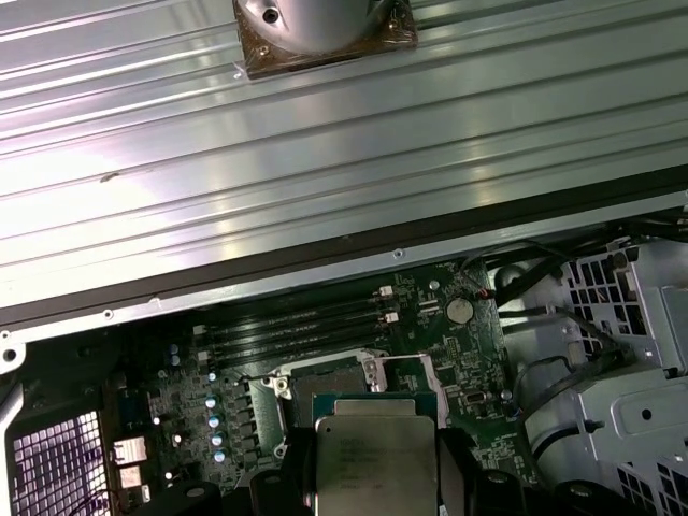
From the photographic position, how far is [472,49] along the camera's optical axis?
1.272 feet

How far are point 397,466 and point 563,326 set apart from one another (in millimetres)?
257

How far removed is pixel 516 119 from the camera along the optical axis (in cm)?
38.3

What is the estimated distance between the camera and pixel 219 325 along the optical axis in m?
0.340

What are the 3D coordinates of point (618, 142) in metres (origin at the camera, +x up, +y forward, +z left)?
(0.109, 0.376, -0.247)

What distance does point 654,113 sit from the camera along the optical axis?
0.376 meters

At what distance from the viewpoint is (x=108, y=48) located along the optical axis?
406 mm

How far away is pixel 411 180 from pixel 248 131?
0.513ft

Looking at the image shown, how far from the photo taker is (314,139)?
391mm

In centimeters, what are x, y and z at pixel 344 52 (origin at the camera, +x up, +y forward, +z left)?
(19.3, 38.4, -0.2)

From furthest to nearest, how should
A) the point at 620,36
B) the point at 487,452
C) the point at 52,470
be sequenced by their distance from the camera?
the point at 620,36
the point at 487,452
the point at 52,470

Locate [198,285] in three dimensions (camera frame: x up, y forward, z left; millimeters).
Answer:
(-10, 197, 67)

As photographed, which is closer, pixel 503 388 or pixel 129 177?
pixel 503 388

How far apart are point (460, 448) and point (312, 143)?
1.033 feet

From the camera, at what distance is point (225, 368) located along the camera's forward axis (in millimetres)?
338

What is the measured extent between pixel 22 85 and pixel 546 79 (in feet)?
1.621

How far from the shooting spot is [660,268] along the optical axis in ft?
0.845

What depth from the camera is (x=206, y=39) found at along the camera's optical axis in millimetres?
403

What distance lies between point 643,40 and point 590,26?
47 millimetres

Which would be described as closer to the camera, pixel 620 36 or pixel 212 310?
pixel 212 310

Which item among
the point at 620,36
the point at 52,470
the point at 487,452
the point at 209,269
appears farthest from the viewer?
the point at 620,36

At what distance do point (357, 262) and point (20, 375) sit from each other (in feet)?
0.581

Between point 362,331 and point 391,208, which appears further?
point 391,208
